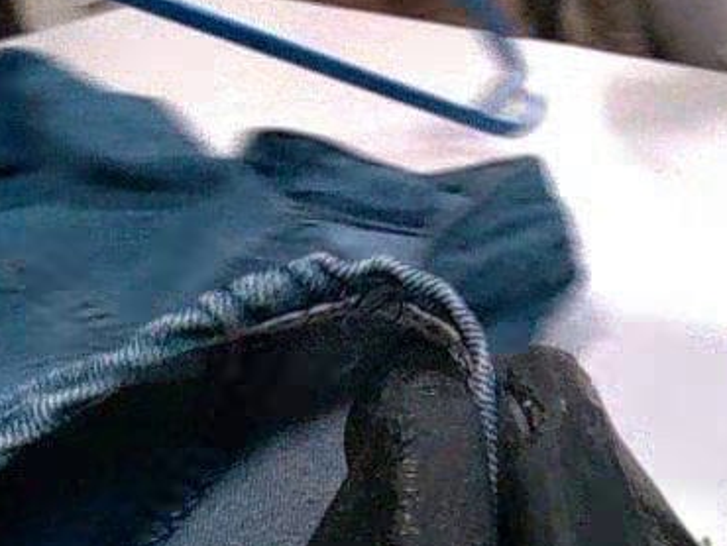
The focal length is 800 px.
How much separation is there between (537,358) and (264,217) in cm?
19.0

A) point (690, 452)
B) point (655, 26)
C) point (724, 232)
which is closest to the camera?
point (690, 452)

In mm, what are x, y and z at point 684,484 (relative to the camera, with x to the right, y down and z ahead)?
(82, 54, 196)

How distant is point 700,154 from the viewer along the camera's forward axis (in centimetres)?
35.1

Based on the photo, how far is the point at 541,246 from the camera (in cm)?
23.8

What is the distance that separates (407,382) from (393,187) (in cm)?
22.7

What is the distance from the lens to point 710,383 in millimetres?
224

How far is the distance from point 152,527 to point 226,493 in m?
0.012

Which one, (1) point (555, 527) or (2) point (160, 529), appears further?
(2) point (160, 529)

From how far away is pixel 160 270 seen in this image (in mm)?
245

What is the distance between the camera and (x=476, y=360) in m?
0.081

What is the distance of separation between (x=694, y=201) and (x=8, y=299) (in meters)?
0.252

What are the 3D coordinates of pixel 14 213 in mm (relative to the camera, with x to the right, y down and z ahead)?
(-117, -20, 275)

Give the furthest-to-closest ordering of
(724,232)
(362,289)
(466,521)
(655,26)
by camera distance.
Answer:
1. (655,26)
2. (724,232)
3. (362,289)
4. (466,521)

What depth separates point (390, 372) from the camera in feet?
0.259

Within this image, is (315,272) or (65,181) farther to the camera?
(65,181)

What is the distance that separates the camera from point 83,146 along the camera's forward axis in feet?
0.955

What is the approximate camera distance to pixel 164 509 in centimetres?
11.7

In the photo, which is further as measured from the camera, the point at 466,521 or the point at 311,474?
the point at 311,474

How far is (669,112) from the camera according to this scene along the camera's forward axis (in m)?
0.391

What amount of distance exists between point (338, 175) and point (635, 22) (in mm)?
727

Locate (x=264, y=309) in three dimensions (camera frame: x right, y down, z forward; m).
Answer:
(-0.012, 0.005, 0.094)

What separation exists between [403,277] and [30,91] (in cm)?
26.5
